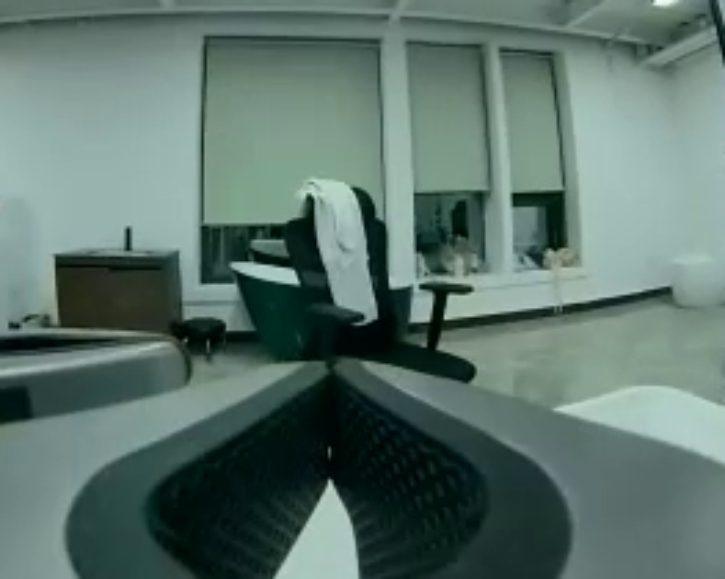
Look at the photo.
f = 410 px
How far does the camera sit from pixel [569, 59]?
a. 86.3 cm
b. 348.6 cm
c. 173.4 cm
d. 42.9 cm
b

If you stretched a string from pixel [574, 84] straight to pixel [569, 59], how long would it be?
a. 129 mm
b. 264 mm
b

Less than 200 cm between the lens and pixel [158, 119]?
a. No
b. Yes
a

